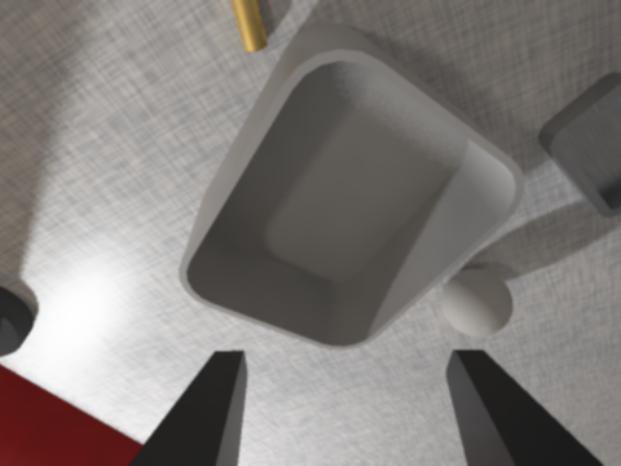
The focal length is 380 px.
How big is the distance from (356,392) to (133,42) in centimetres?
41.0

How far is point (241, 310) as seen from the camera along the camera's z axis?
26.0 centimetres

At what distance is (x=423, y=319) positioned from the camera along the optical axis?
0.379 meters

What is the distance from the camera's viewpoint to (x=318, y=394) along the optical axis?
17.78 inches

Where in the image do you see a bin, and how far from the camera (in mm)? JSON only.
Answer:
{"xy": [344, 196], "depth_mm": 285}

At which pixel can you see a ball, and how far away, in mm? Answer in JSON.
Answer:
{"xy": [476, 302], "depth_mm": 299}

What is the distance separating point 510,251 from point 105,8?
33.9cm

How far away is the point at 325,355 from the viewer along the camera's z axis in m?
0.407

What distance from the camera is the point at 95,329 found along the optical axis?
14.36 inches

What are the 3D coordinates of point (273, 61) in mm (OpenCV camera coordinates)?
(-22, -103, 230)

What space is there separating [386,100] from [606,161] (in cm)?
17.4

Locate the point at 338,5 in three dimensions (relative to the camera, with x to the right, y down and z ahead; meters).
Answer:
(0.015, -0.127, 0.214)

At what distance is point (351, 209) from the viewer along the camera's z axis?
0.959 feet

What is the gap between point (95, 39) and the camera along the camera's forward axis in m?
0.219

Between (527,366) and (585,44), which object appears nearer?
(585,44)

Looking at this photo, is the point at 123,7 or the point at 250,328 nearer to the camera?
the point at 123,7

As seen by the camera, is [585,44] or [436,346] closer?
[585,44]

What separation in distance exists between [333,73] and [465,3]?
3.25 inches

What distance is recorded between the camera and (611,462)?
61.8cm

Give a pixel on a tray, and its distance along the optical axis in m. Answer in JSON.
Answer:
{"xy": [613, 144], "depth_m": 0.269}
